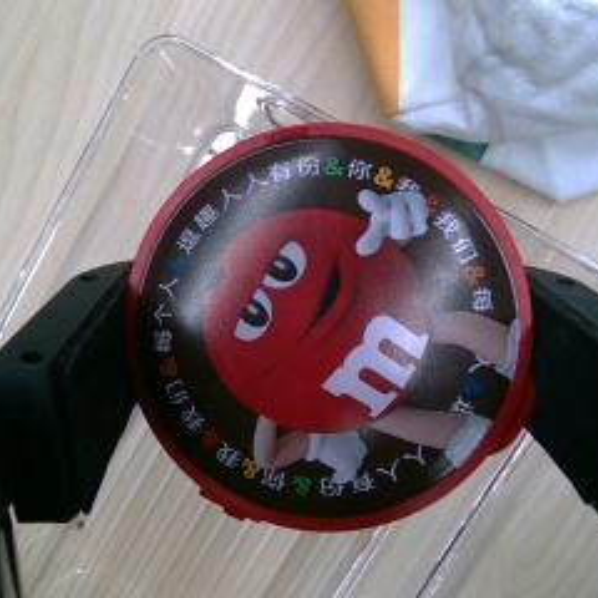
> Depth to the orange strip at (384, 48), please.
184 mm.
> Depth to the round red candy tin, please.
76 mm.
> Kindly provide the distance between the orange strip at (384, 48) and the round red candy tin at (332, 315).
Looks like 142 mm.
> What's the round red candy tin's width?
roughly 57 mm
